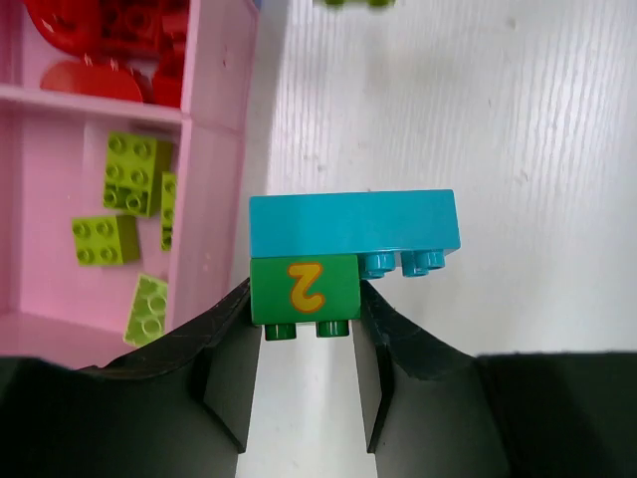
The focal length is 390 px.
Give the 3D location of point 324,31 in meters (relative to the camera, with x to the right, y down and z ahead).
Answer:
(0.002, -0.125, 0.226)

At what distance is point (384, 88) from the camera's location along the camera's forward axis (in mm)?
226

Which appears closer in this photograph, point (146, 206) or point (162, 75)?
point (162, 75)

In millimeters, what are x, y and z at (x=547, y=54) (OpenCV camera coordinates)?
(124, -104, 211)

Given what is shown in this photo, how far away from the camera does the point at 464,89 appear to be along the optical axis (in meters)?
0.220

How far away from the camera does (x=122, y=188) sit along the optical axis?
0.780ft

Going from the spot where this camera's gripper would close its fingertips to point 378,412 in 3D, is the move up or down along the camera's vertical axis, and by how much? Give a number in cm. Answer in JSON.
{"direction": "down", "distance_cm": 1.9}

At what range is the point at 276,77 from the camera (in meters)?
0.235

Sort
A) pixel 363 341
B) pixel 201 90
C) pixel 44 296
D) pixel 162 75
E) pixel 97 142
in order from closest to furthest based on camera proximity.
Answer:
pixel 363 341
pixel 201 90
pixel 162 75
pixel 97 142
pixel 44 296

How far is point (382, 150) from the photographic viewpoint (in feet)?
0.760

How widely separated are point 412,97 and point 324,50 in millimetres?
58

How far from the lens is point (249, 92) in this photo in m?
0.237

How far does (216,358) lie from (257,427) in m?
0.214

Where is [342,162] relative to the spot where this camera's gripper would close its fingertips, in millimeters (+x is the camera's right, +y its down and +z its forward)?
(19, -66, 86)

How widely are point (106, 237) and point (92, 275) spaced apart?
4.5 cm

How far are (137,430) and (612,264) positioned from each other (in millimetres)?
256

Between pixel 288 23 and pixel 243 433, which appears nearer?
pixel 243 433

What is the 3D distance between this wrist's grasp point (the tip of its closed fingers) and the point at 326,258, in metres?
0.040

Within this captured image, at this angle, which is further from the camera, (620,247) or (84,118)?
(84,118)

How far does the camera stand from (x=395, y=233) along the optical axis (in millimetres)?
115

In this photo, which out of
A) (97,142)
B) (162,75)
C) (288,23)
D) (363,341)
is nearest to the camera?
(363,341)

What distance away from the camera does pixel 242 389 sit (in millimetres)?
111

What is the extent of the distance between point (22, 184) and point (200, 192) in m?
0.164

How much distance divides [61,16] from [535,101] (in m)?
0.265

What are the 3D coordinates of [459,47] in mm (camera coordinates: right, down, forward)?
(78, -111, 217)

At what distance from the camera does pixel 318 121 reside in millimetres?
235

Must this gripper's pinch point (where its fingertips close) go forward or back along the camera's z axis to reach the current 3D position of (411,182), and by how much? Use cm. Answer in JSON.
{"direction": "forward", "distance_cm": 8.2}
